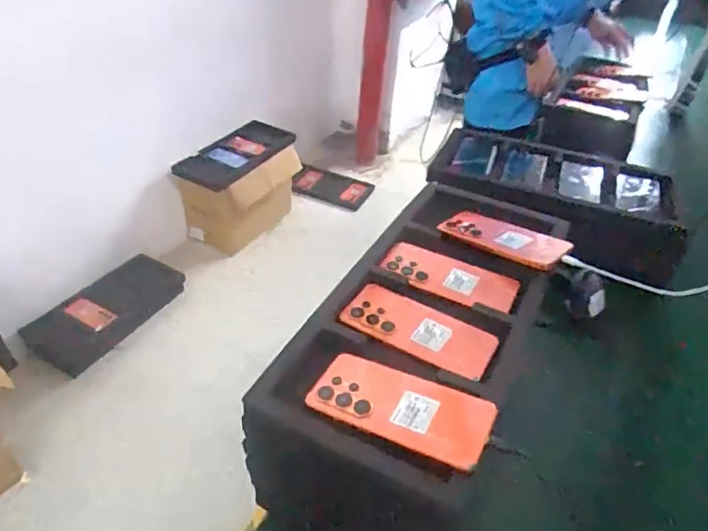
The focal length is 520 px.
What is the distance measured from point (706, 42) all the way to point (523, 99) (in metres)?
0.624

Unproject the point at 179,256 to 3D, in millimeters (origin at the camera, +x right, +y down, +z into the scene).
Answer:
(-645, -32, 1920)

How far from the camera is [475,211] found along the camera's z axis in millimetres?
757

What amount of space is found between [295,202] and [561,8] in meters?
1.231

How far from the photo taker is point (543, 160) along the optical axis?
1.142m

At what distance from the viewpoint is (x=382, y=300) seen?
619 millimetres

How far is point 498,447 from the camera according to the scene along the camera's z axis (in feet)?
1.495

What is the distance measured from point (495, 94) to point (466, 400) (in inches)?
50.90

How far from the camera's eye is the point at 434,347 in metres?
0.569

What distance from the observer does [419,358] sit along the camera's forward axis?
1.824 ft

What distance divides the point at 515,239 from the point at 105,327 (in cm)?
136.5

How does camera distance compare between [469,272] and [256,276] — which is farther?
[256,276]

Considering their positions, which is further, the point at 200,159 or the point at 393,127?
the point at 393,127

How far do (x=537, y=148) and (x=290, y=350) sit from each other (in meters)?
0.832

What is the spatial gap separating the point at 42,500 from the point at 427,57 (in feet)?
6.419

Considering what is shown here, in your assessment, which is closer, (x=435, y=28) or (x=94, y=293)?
(x=94, y=293)

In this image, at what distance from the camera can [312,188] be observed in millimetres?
2397

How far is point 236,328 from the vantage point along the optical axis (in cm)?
181.5

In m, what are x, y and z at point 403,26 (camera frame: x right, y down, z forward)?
(0.203, -0.993, 2.158)

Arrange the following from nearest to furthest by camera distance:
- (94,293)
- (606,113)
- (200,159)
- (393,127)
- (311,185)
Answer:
1. (606,113)
2. (94,293)
3. (200,159)
4. (311,185)
5. (393,127)

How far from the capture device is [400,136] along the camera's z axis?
2.850 metres

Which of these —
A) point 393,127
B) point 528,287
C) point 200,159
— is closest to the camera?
point 528,287

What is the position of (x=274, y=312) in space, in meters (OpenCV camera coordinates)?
(-0.290, 0.171, 1.895)
